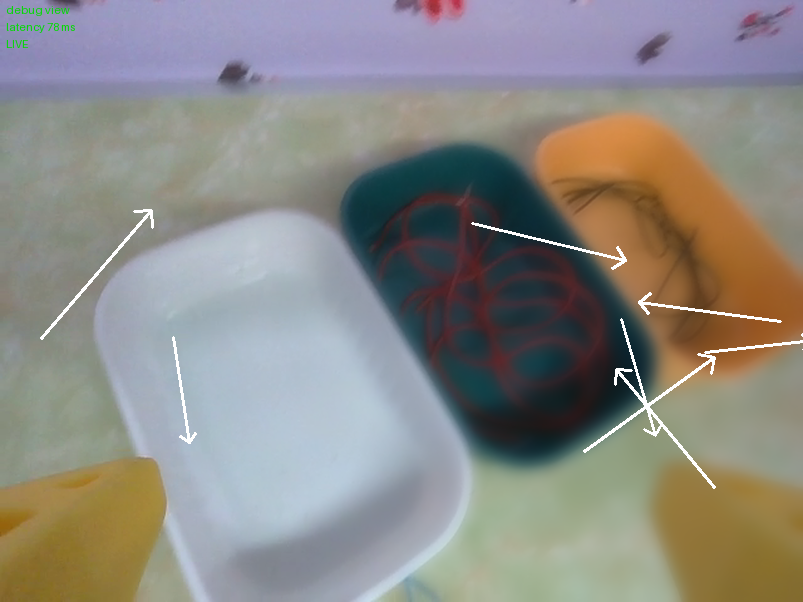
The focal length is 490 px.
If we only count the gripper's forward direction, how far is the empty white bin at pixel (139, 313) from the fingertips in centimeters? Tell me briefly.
20.8 centimetres forward.
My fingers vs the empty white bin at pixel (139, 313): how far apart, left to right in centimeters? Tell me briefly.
About 17.9 centimetres left.
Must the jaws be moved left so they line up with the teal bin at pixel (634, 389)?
No.
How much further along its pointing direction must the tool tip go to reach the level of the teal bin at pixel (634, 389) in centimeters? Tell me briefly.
Around 20.3 centimetres to go.
